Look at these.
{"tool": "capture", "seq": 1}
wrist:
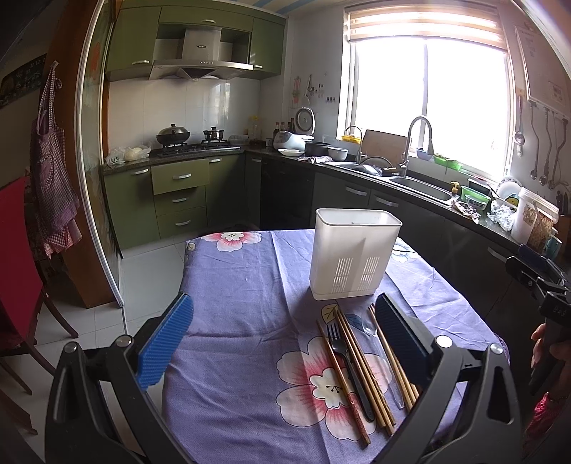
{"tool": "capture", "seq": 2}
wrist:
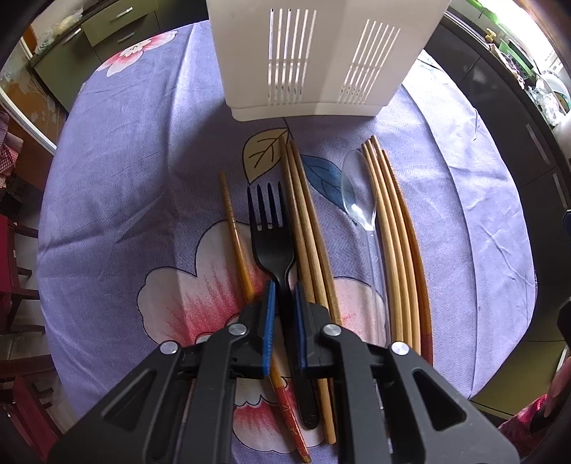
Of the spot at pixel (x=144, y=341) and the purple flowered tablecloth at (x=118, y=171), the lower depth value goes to the spot at pixel (x=144, y=341).
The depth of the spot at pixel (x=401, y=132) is 16.8 cm.
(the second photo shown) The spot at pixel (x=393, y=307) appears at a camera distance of 13.0 cm.
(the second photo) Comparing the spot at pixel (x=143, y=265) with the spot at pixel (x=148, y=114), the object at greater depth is the spot at pixel (x=148, y=114).
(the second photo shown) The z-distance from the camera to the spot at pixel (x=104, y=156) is 14.5 cm.
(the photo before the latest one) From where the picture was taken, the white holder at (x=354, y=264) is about 35.8 cm away.
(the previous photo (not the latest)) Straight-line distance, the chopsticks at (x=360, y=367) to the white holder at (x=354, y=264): 17.2 cm.
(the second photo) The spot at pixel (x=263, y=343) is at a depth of 7.5 cm.
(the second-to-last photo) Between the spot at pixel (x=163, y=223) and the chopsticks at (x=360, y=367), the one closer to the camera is the chopsticks at (x=360, y=367).
